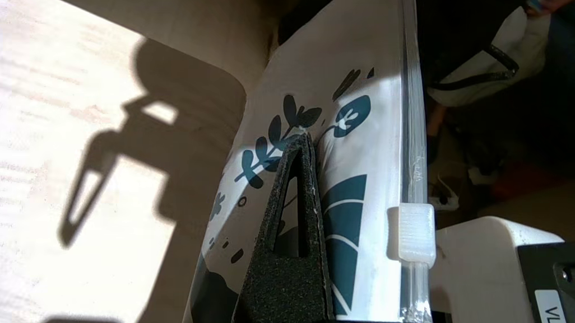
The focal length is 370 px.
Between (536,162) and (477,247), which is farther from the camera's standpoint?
(536,162)

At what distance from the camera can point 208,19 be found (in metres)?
1.42

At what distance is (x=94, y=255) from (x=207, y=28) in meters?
1.33

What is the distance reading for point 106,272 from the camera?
0.22 m

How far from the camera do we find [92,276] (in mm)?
214

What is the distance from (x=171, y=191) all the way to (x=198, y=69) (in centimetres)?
11.6

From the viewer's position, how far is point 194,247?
0.835ft

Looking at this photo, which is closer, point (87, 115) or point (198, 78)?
point (87, 115)

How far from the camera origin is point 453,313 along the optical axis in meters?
0.24

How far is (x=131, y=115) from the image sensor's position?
269 millimetres

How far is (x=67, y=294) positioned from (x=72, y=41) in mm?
181

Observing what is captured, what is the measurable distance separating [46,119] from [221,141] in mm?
123

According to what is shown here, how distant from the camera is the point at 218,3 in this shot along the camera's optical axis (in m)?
1.46

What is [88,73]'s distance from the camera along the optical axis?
263mm

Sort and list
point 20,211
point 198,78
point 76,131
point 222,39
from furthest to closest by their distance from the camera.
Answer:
point 222,39 → point 198,78 → point 76,131 → point 20,211

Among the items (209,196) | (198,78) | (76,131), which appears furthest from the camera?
(198,78)

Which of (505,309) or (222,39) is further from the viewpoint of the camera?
(222,39)

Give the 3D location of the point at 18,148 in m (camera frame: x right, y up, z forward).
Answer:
(-0.166, 0.008, 0.221)

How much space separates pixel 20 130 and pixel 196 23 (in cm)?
128.3

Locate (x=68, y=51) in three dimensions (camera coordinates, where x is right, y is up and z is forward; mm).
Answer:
(-160, 81, 262)

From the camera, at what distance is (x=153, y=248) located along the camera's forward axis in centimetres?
23.9

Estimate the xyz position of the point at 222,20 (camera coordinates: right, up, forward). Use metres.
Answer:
(-0.260, 0.562, 1.447)
